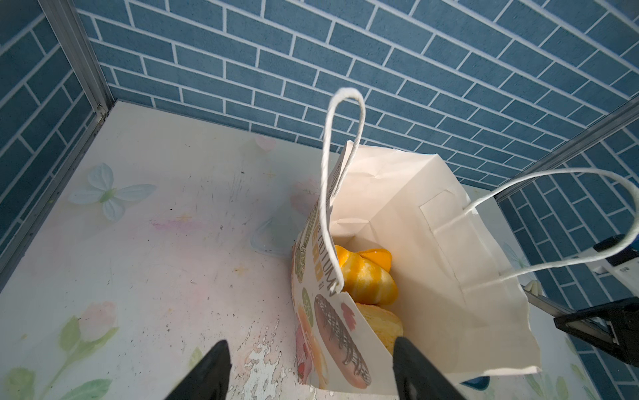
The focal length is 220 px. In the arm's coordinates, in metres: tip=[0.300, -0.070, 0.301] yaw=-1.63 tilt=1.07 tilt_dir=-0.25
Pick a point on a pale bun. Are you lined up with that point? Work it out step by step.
Pale bun: pixel (380, 324)
Going straight down, the gripper lands at: (242, 368)
Error right in the picture ≈ 0.106 m
Error up in the picture ≈ 0.029 m
Picture right, in the arm's axes = (cos(yaw), sin(yaw)) = (cos(-1.63), sin(-1.63)) = (-0.059, -0.998)
Picture up, in the arm's axes = (-sin(yaw), cos(yaw)) = (0.998, -0.059)
Move = error right × picture right + error up × picture up = 0.106 × (-0.059, -0.998) + 0.029 × (0.998, -0.059) = (0.023, -0.107) m
Target = tip + move = (0.300, -0.070) + (0.023, -0.107) = (0.323, -0.177) m
Length of the move = √(0.023² + (-0.107)²) = 0.109 m
Lined up (within 0.02 m)? 0.109 ≥ 0.02, so no
